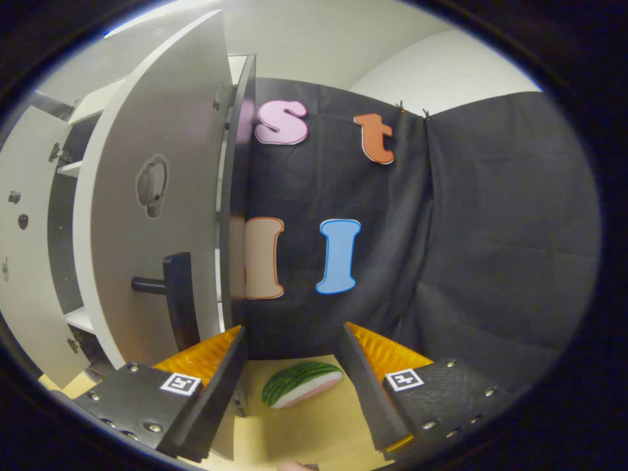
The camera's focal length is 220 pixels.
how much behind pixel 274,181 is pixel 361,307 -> 146 millimetres
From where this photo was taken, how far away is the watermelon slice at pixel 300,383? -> 465 millimetres
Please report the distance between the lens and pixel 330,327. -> 781 millimetres
